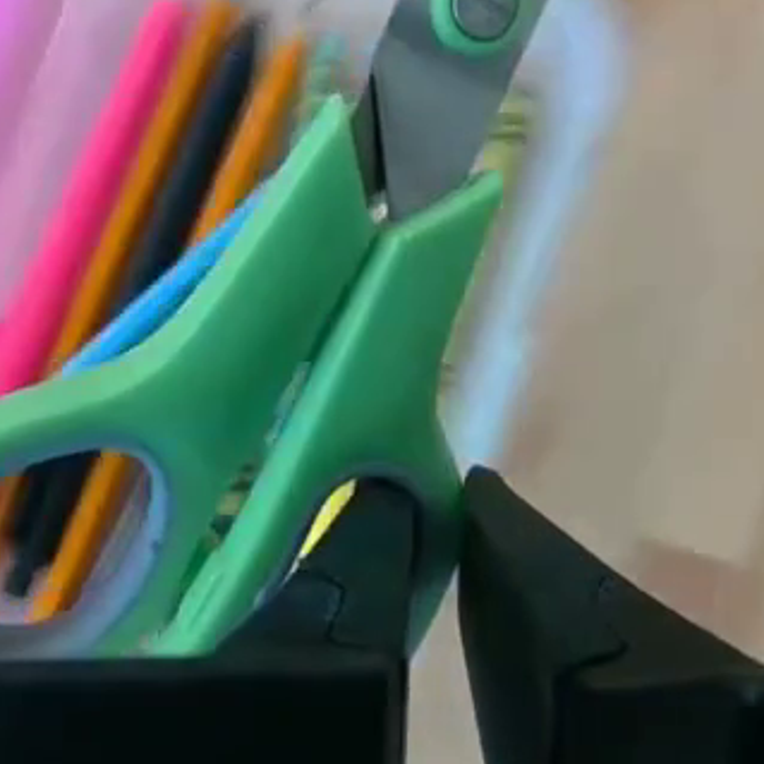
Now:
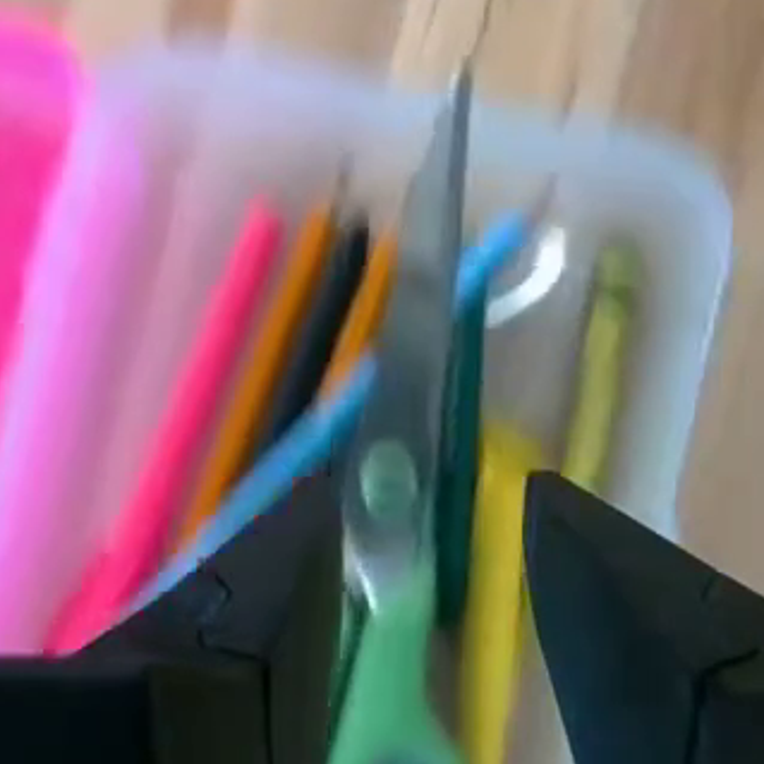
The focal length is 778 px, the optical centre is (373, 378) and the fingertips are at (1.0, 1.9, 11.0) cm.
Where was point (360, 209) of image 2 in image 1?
[248, 22]
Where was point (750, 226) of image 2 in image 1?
[633, 75]
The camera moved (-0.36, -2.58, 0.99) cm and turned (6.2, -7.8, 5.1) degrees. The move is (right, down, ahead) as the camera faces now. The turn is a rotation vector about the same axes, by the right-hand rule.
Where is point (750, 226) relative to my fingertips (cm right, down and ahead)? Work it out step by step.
In image 1: (633, 75)
Lens distortion: small
With the camera's turn undone = (633, 75) rotated by (-6.2, 7.8, -5.1) degrees = (719, 128)
Shift in y = 128 - 226 = -98 px
Pixels from centre = 128 - 378 = -250 px
Depth = (focal length · move down - pixels from centre · move ahead) / shift = (778 · (-2.58) - (-250) · 0.99) / (-98) = (-2007.24 - (-247.5)) / (-98) = -1759.74 / (-98) = 18.0 cm
Right of the camera = (x - centre x) · depth / focal length = (750 - 373) · 18.0 / 778 = 8.7 cm
Down from the camera = (y - centre y) · depth / focal length = (226 - 378) · 18.0 / 778 = -3.5 cm
From the fingertips = (right, down, depth) - fingertips = (8.7, -3.5, 18.0) - (1.0, 1.9, 11.0) = (7.7, -5.4, 7.0) cm
Between the fingers? no
